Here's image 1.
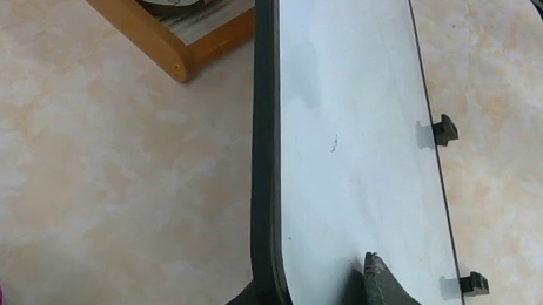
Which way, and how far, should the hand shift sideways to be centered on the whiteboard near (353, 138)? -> 1.0cm to the right
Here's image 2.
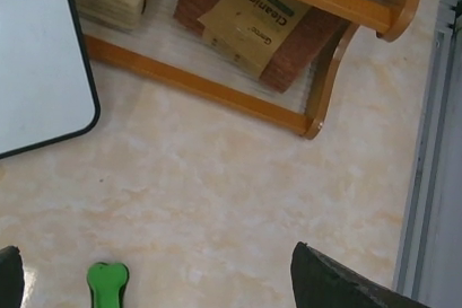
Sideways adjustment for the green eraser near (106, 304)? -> 5.4cm to the left
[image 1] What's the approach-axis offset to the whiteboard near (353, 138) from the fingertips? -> 5.2cm
